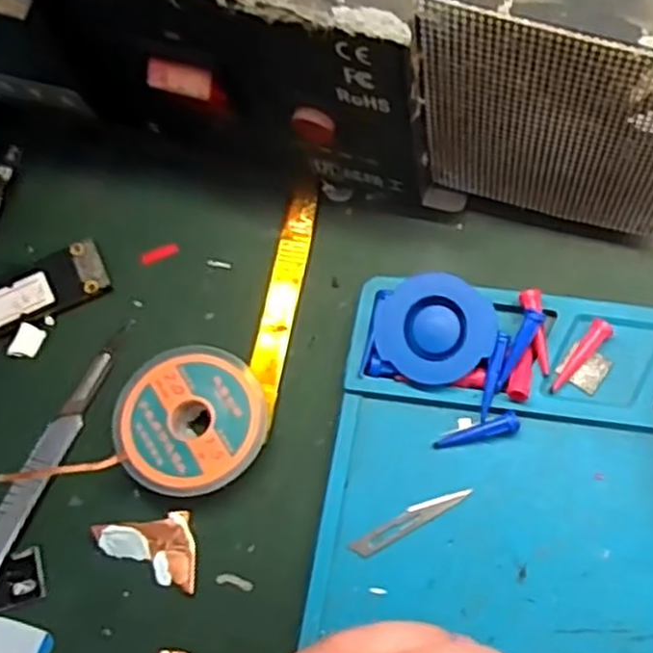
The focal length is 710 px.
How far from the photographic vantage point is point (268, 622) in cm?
21.8

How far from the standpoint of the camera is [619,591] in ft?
0.645

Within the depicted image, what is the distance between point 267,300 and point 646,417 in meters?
0.131

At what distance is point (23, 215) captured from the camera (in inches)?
10.97

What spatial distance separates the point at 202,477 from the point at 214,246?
8.2 cm

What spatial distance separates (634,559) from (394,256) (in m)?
0.129

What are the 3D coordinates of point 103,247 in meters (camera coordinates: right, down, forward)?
(-0.071, -0.025, 0.270)

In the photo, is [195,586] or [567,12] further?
[195,586]

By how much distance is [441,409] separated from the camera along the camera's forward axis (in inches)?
8.97

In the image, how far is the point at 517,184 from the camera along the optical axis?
226 mm

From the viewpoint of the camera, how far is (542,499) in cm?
21.0

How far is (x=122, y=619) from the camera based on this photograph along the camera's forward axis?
230 millimetres

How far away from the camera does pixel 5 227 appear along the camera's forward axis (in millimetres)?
278

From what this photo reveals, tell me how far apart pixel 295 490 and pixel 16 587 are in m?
0.086

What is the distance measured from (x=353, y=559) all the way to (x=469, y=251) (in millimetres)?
110

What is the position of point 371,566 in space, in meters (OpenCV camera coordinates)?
(0.015, 0.074, 0.215)

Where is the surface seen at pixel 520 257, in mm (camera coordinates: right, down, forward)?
(69, -24, 242)

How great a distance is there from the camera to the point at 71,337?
26.5 centimetres

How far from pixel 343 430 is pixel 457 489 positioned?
0.136 feet

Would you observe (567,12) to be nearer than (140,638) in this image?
Yes
